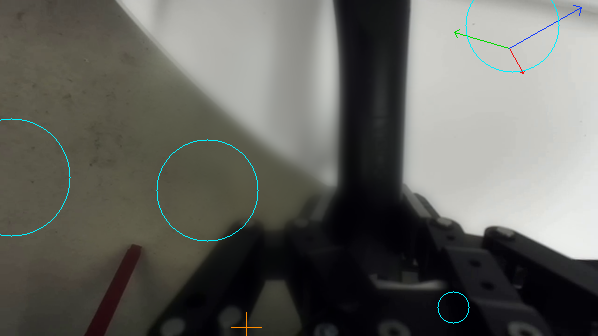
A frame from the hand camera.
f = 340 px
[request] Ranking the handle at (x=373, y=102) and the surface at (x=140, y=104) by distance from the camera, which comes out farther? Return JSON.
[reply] {"answer": "surface at (x=140, y=104)"}
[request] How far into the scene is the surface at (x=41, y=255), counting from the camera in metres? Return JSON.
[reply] {"answer_m": 1.019}
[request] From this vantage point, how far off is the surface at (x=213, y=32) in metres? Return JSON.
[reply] {"answer_m": 0.186}
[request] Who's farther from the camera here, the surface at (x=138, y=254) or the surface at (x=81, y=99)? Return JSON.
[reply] {"answer": "surface at (x=138, y=254)"}
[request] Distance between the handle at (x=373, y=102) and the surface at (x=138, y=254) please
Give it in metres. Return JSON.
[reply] {"answer_m": 1.040}
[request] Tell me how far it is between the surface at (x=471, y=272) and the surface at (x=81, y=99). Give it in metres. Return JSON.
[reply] {"answer_m": 0.994}
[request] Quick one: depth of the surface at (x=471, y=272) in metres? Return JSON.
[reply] {"answer_m": 0.093}
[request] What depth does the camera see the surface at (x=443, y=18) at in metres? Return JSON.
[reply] {"answer_m": 0.193}
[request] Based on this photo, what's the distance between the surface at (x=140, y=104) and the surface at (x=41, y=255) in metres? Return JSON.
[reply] {"answer_m": 0.571}
